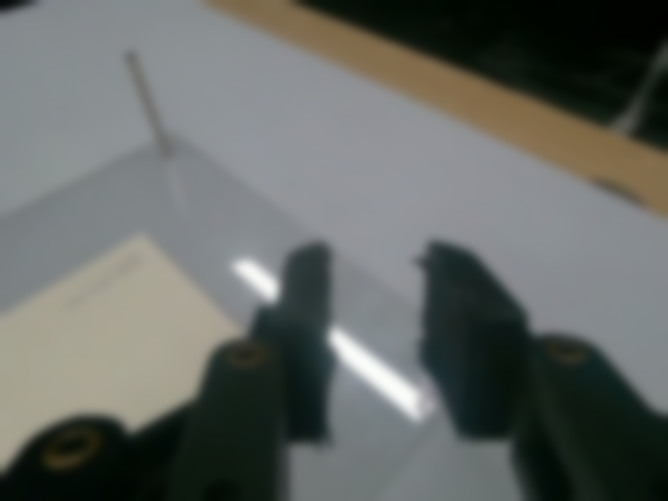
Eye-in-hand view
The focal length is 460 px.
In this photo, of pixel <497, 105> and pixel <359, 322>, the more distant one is pixel <497, 105>.
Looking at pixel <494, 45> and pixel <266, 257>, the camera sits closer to pixel <266, 257>.
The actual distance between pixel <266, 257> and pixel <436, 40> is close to 155.5 cm.
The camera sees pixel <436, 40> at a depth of 156.0 cm.
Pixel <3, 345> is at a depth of 21.0 cm.
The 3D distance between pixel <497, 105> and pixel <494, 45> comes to 160.3 cm.
